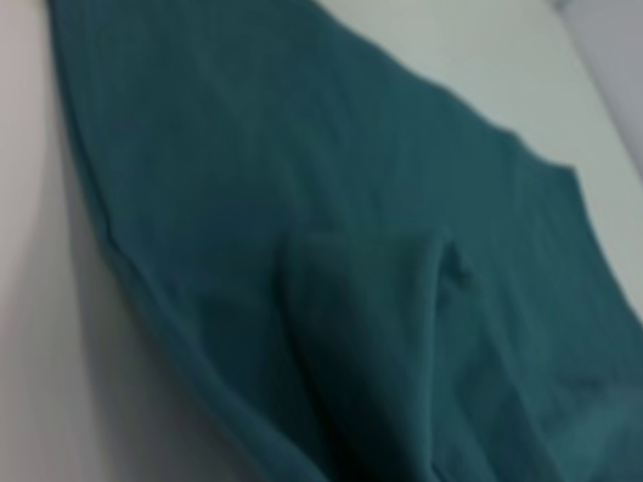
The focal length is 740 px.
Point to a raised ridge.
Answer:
(370, 332)

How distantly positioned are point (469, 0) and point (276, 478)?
0.647m

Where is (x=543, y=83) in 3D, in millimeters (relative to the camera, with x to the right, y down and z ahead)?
(248, -176, 832)

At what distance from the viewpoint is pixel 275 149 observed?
1.172ft

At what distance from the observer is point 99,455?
0.694 ft

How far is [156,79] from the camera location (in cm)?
32.0

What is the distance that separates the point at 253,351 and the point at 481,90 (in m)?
0.448

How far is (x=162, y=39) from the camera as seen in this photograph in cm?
33.8

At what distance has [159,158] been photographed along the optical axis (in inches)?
11.60

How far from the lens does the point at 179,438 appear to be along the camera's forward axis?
0.232 meters

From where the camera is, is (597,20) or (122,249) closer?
(122,249)

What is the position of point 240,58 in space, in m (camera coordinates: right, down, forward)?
(-0.041, -0.092, 0.379)

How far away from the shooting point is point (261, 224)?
32.0 cm

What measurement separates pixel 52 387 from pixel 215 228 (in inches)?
4.00

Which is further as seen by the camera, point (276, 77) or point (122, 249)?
point (276, 77)

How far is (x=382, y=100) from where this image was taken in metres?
0.481

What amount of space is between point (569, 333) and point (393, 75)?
0.704ft

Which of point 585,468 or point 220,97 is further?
point 585,468
